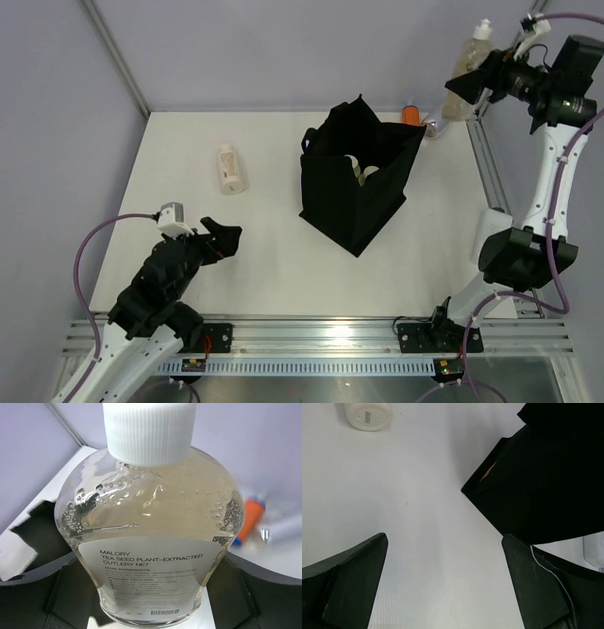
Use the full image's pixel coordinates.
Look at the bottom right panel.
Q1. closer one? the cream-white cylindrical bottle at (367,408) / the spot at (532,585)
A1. The spot at (532,585) is closest.

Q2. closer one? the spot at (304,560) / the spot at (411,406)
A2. The spot at (304,560) is closest.

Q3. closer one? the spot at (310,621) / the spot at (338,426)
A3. The spot at (310,621) is closest.

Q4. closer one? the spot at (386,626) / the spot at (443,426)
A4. The spot at (386,626) is closest.

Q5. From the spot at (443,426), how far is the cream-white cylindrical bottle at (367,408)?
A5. About 0.193 meters apart.

